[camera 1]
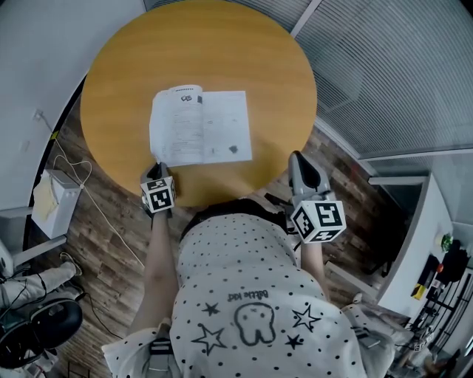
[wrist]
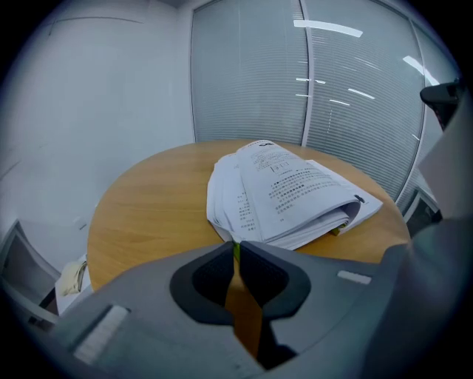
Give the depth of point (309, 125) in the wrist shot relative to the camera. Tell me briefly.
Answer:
About 66.8 centimetres from the camera.
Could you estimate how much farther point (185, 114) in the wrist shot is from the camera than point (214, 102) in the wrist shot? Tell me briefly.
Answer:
About 13.3 centimetres further away.
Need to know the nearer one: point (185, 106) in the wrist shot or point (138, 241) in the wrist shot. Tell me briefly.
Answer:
Looks like point (138, 241) in the wrist shot.
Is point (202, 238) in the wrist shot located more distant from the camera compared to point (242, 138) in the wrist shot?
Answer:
no
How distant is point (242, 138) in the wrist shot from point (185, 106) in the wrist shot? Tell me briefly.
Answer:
That's roughly 73.0 centimetres.
